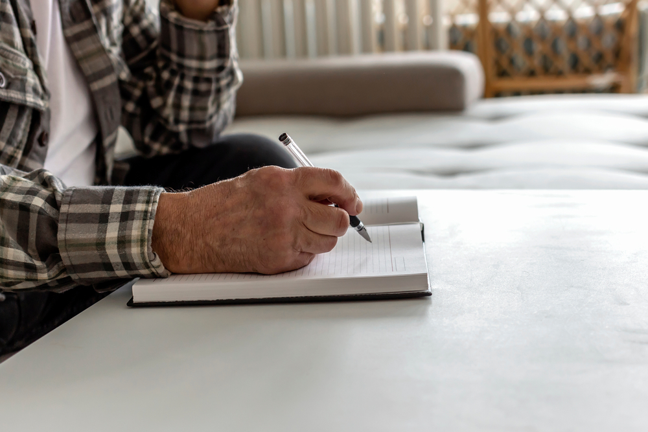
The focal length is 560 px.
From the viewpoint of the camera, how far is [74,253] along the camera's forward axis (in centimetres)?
42

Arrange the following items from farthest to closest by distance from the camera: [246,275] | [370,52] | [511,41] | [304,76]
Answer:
[511,41] → [370,52] → [304,76] → [246,275]

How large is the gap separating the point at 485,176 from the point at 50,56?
62 centimetres

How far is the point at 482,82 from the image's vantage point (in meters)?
1.91

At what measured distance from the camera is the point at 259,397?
0.29 meters

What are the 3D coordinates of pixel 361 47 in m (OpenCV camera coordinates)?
(0.15, -0.66, 2.20)

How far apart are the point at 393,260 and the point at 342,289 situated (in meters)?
0.05

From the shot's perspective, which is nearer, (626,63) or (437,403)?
(437,403)

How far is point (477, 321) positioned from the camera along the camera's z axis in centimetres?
36

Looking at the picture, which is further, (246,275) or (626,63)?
(626,63)

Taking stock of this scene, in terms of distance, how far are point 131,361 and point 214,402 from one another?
0.08 metres

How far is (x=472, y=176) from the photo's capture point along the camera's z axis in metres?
0.90

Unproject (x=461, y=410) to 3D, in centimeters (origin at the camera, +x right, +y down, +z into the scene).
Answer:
(7, 9, 27)

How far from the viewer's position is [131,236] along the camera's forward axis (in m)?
0.42

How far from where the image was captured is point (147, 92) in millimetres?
734

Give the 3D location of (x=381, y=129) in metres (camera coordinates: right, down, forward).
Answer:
(0.14, -0.21, 1.38)

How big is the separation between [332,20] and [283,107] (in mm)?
665

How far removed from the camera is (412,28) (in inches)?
84.8

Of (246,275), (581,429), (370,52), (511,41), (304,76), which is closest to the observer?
(581,429)

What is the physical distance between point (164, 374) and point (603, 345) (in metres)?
0.25

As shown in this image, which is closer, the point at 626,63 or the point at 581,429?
the point at 581,429

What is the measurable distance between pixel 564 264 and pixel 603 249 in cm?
5

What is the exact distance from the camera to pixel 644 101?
141 cm
